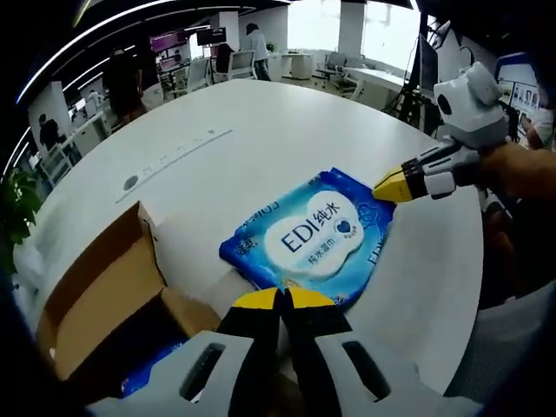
Between the point at column 426, row 247 and the point at column 293, row 243, the one more in the foreground is the point at column 293, row 243.
The z-distance from the camera to the point at column 292, row 140 is 340 mm.
In camera coordinates, the point at column 249, row 50 has a depth of 2014 mm.
In the depth comparison of the point at column 265, row 190 and the point at column 323, row 182, the closer one is the point at column 323, row 182.
The point at column 232, row 61 sits 1957 mm from the camera.
